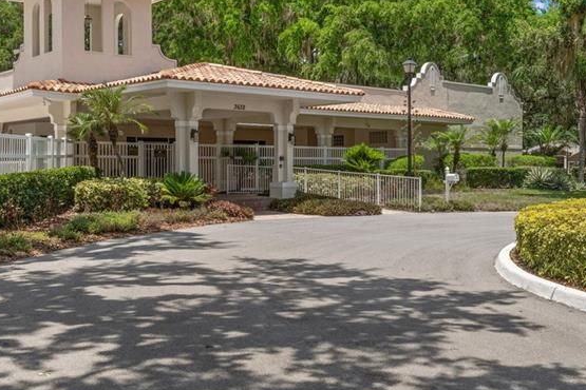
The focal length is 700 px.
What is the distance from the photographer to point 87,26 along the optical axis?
2891 cm

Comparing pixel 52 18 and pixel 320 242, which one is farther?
pixel 52 18

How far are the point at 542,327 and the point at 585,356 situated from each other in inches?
40.0

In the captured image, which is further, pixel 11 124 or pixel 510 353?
pixel 11 124

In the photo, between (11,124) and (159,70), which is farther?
(11,124)

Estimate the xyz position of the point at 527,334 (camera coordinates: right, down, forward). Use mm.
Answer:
(2163, 1287, 6528)

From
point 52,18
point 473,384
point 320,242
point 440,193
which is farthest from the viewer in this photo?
point 440,193

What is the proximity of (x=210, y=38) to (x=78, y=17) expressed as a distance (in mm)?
19507

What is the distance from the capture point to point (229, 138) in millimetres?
24671

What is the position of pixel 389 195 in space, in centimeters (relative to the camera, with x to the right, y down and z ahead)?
(309, 1, 2258)

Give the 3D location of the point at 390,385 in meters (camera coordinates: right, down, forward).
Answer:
(0.69, 1.35, 5.04)

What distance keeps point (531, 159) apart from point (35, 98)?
2452 centimetres

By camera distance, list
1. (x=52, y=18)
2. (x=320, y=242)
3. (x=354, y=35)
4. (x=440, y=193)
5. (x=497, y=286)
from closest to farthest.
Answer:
(x=497, y=286) → (x=320, y=242) → (x=52, y=18) → (x=440, y=193) → (x=354, y=35)

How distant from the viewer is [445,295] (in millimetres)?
8402

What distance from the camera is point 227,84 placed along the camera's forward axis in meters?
18.9

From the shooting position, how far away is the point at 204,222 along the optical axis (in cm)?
1657

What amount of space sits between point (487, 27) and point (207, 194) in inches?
1091

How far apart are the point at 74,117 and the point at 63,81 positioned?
327 cm

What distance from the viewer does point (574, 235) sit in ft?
27.4

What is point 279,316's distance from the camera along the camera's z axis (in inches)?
283

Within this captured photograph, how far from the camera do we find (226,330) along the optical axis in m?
6.55

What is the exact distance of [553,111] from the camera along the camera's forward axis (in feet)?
162

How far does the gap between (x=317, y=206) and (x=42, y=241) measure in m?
9.05
